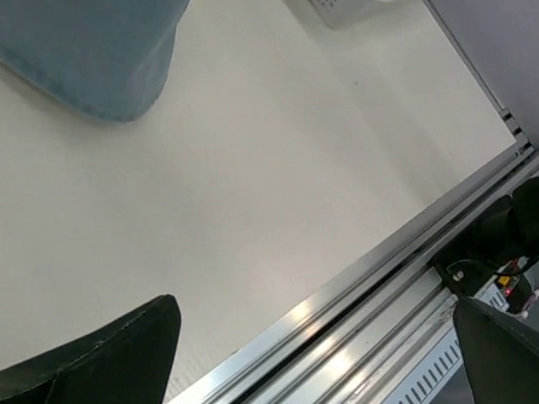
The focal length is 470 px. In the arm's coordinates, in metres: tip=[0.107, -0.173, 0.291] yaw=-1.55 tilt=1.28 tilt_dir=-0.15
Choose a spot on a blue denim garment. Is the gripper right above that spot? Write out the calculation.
Blue denim garment: pixel (80, 23)
Going straight down, the gripper lands at: (147, 382)
Error right in the picture ≈ -0.100 m
Error up in the picture ≈ 0.231 m
Picture right, in the arm's axes = (cos(yaw), sin(yaw)) = (cos(-1.55), sin(-1.55)) = (0.021, -1.000)
Picture up, in the arm's axes = (-sin(yaw), cos(yaw)) = (1.000, 0.021)
Move = error right × picture right + error up × picture up = -0.100 × (0.021, -1.000) + 0.231 × (1.000, 0.021) = (0.229, 0.105) m
New position = tip + move = (0.107, -0.173) + (0.229, 0.105) = (0.336, -0.068) m
Distance to move = √(0.229² + 0.105²) = 0.252 m
Lined up (within 0.02 m)? 0.252 ≥ 0.02, so no
